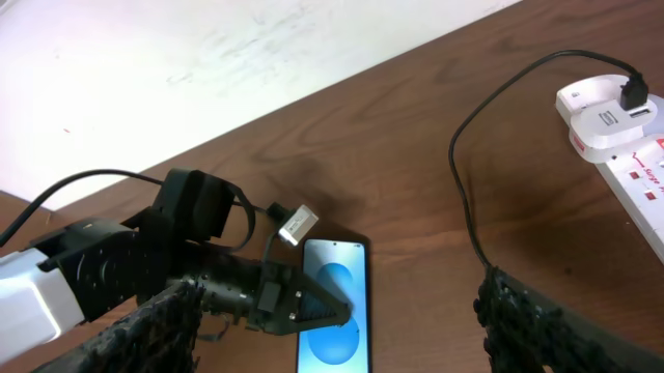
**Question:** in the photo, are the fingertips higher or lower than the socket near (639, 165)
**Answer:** lower

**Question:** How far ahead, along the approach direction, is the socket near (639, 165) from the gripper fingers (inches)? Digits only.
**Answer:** 8.3

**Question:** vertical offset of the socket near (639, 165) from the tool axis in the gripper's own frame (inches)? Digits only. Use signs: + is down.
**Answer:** 1.5

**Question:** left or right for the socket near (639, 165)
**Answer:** right

